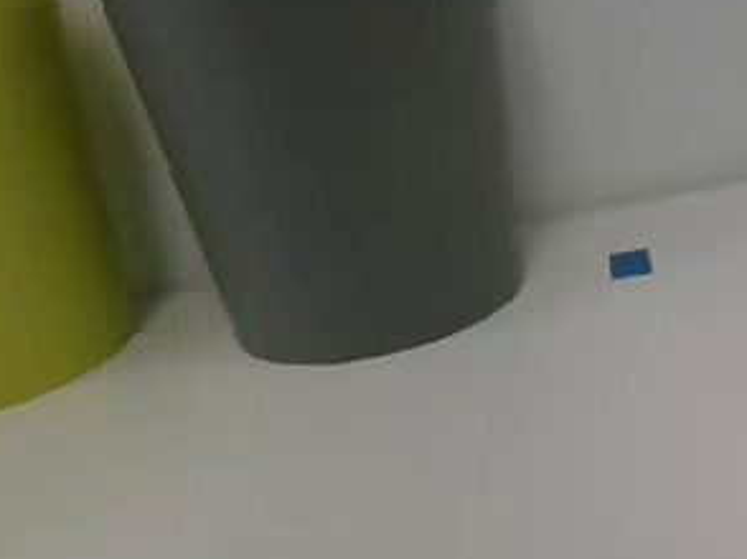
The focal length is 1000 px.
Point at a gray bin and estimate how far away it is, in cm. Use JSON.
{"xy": [318, 64], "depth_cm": 42.2}
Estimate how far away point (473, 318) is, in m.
0.48
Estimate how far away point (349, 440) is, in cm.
40.7
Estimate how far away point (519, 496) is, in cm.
33.4
